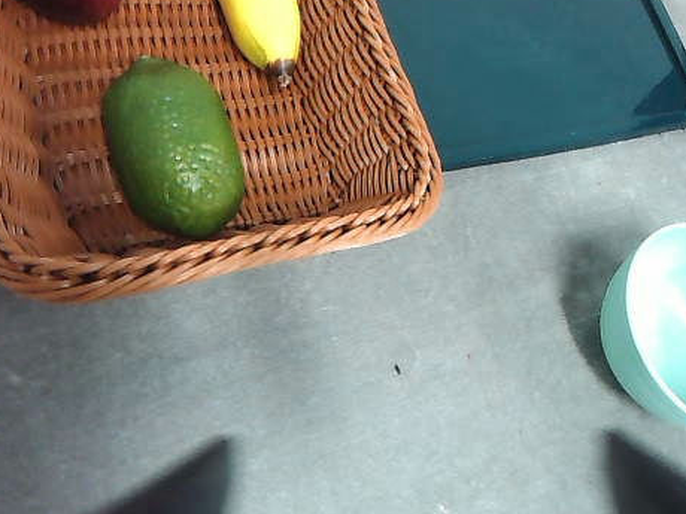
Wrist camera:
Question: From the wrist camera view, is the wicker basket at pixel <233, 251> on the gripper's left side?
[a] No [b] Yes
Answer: [b] Yes

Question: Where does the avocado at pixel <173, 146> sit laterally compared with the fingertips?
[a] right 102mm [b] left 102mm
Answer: [b] left 102mm

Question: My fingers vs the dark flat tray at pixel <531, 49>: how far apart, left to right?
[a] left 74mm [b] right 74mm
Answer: [b] right 74mm

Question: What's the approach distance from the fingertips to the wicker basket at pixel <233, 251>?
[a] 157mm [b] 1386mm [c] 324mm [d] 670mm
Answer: [a] 157mm

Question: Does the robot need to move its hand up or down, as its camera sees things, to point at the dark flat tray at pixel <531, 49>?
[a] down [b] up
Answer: [b] up

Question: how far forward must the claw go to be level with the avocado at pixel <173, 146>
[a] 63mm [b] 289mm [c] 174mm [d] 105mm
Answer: [c] 174mm

